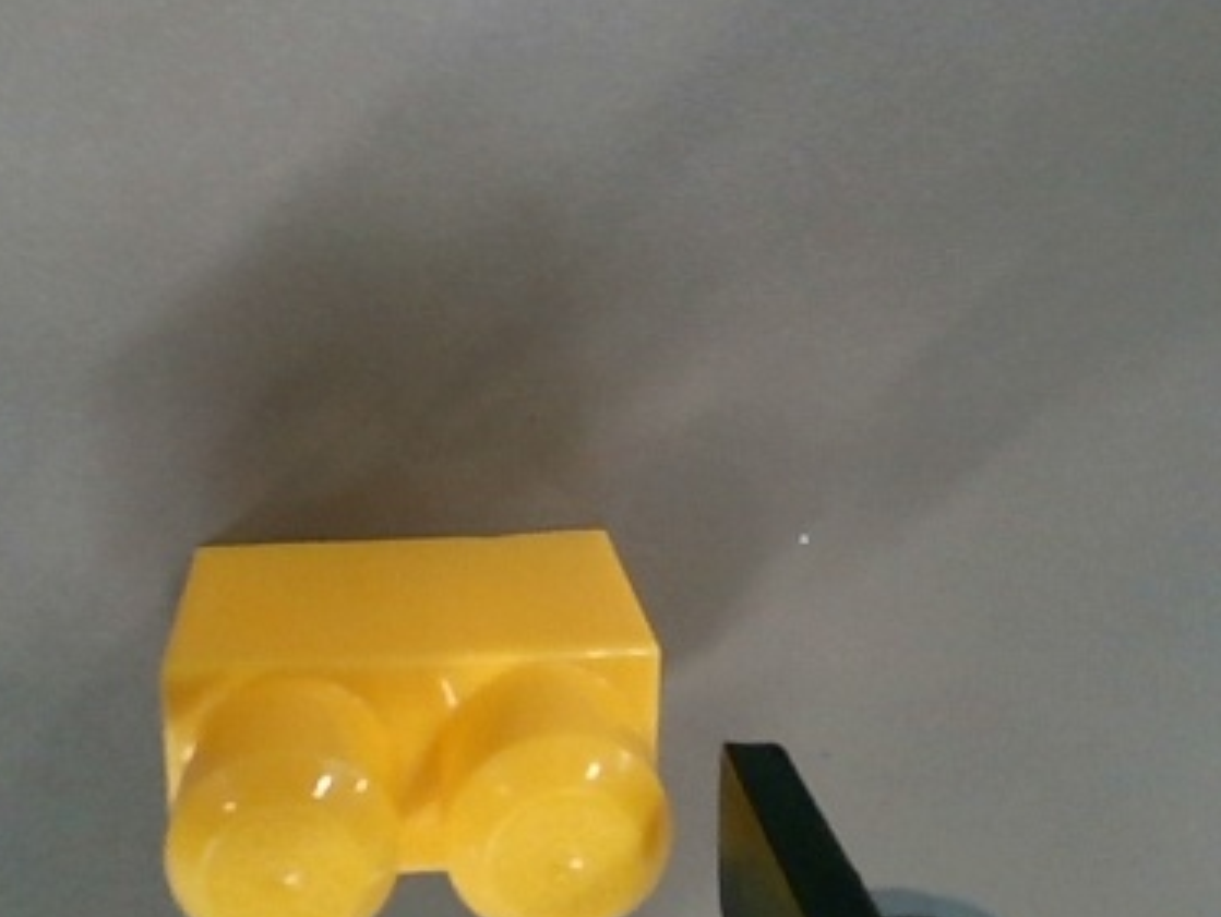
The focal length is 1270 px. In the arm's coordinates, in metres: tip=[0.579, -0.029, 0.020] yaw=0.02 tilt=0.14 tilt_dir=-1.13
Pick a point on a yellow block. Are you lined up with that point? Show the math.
Yellow block: at (397, 705)
Spot straight below the gripper: (352, 775)
Offset right in the image ≈ 0.006 m
Offset up in the image ≈ 0.012 m
Image right, in the arm's axes = (cos(yaw), sin(yaw)) = (cos(0.02), sin(0.02)) = (1.000, 0.020)
Image up, in the arm's axes = (-sin(yaw), cos(yaw)) = (-0.020, 1.000)
Move = offset right * image right + offset up * image up = 0.006 * (1.000, 0.020) + 0.012 * (-0.020, 1.000) = (0.006, 0.012) m
New position = tip + move = (0.579, -0.029) + (0.006, 0.012) = (0.585, -0.017) m
Distance to move = sqrt(0.006^2 + 0.012^2) = 0.013 m
Lined up (within 0.02 m)? 0.013 < 0.02, so yes
